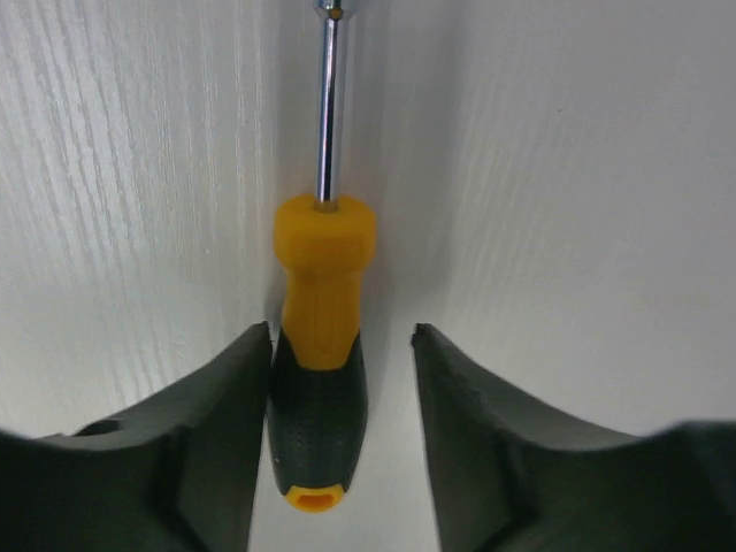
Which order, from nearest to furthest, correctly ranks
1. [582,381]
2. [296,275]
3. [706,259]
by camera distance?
[296,275] < [706,259] < [582,381]

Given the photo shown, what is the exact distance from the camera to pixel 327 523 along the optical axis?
21.4 centimetres

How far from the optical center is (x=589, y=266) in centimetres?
16.2

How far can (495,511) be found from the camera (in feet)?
0.225

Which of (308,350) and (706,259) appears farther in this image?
(706,259)

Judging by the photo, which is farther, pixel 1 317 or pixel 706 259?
pixel 706 259

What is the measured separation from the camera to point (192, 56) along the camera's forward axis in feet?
0.371

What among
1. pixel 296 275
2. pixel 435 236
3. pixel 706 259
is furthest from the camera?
pixel 706 259

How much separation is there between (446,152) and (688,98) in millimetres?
68

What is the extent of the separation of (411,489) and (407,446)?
0.090 ft

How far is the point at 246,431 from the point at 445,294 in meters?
0.078

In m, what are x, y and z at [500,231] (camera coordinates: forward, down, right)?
(0.150, -0.013, 0.040)

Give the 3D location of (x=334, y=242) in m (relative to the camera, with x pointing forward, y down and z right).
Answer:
(0.121, -0.008, -0.008)

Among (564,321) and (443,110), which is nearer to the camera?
(443,110)

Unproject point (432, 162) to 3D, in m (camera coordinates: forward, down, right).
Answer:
(0.135, -0.031, 0.017)

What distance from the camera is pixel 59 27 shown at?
0.106 metres

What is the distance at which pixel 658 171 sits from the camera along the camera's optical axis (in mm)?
148

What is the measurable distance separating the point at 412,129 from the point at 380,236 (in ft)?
0.102

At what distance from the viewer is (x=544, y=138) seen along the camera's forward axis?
0.137 metres

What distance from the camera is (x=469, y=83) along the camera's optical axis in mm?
126

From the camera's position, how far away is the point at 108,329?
147 mm

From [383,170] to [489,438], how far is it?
8.3 centimetres

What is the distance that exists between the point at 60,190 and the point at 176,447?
91 millimetres
